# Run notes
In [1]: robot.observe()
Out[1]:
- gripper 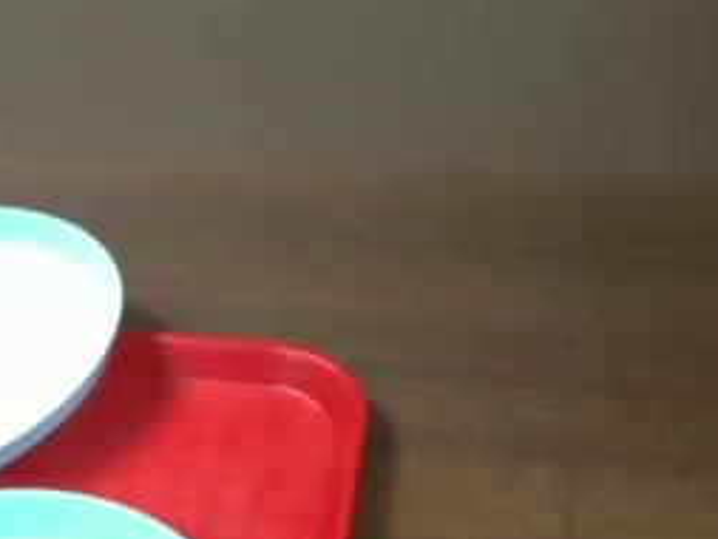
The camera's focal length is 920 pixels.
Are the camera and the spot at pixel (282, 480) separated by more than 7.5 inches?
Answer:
Yes.
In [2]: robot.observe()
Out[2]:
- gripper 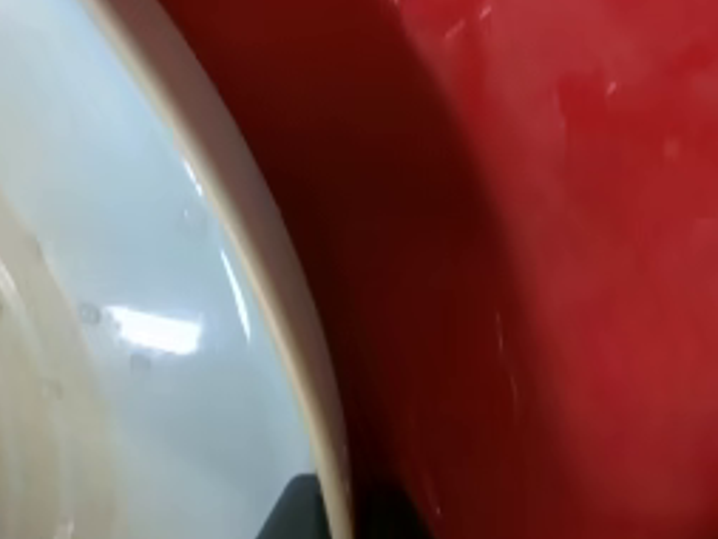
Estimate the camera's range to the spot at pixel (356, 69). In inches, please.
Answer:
3.1 inches.
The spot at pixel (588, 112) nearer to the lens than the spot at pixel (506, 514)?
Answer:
Yes.
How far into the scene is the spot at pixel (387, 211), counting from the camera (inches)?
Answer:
3.3 inches.
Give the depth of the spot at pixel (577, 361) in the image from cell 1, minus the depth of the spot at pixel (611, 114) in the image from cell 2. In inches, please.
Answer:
14.3 inches.
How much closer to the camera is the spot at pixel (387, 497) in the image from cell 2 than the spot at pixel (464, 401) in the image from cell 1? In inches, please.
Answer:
12.7 inches.
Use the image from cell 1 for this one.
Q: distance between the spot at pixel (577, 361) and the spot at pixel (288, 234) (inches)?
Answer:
7.3 inches.
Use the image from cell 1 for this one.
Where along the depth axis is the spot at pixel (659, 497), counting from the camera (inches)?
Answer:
14.3 inches.
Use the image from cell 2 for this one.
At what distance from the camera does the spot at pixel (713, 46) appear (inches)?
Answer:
2.7 inches.
